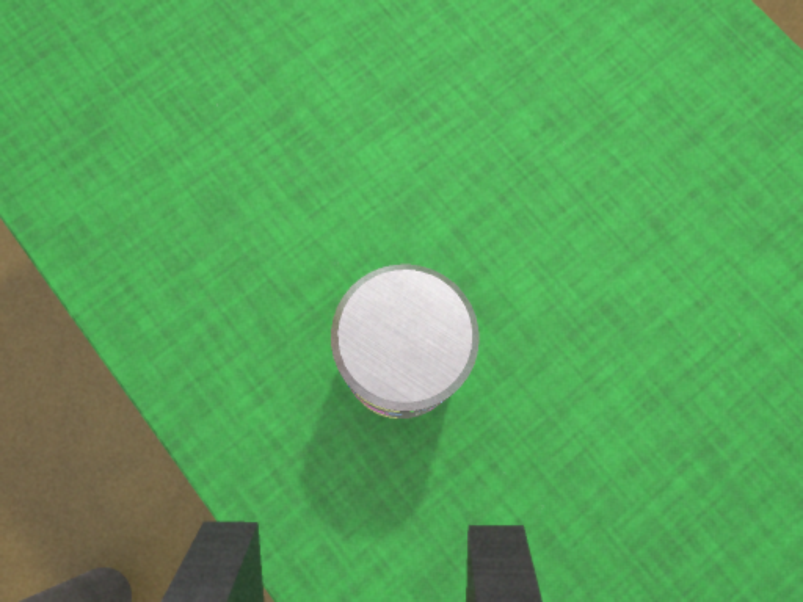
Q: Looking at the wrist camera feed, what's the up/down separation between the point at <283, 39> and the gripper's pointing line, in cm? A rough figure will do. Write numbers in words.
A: Thirteen centimetres up
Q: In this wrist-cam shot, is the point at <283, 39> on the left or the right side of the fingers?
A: Left
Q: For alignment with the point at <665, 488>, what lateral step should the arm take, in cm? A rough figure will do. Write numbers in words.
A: Seventeen centimetres right
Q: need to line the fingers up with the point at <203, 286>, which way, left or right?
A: Left
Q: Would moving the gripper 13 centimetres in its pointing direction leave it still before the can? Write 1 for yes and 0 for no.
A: 1
